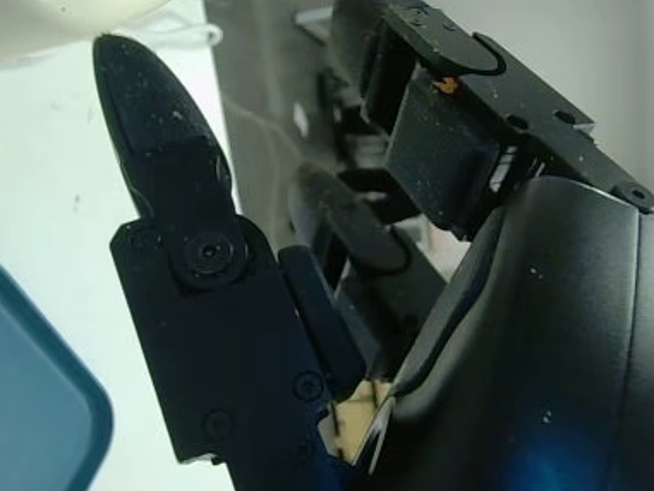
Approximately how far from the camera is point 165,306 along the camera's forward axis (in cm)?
7.7

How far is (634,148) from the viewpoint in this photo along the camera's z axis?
3.67 meters

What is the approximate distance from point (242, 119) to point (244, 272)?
2.55m

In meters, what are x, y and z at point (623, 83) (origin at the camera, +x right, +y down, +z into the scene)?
(2.090, -1.142, 3.588)

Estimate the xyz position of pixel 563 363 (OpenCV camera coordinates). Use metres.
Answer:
(0.029, 0.014, 0.060)

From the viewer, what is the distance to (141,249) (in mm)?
81

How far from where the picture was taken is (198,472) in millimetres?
468

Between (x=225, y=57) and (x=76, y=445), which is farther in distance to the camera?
(x=225, y=57)

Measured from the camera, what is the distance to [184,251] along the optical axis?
3.16 inches

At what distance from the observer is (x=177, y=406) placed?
0.07 metres

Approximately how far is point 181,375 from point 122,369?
34.4 centimetres

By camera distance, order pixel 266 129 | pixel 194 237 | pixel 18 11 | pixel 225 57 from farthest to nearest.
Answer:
pixel 266 129
pixel 225 57
pixel 18 11
pixel 194 237

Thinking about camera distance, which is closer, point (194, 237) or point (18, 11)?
point (194, 237)

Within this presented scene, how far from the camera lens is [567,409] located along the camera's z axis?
0.186ft

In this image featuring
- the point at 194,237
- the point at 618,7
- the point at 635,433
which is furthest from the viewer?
the point at 618,7

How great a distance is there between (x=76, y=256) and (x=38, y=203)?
4.2cm

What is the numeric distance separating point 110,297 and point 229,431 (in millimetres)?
341

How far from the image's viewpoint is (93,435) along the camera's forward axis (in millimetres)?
341

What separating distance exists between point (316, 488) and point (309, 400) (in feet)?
0.04

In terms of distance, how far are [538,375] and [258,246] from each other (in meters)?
0.04

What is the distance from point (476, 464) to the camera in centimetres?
5.5

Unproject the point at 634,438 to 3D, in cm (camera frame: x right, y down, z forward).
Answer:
(3.6, 2.2, 5.5)

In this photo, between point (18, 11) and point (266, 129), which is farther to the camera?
point (266, 129)
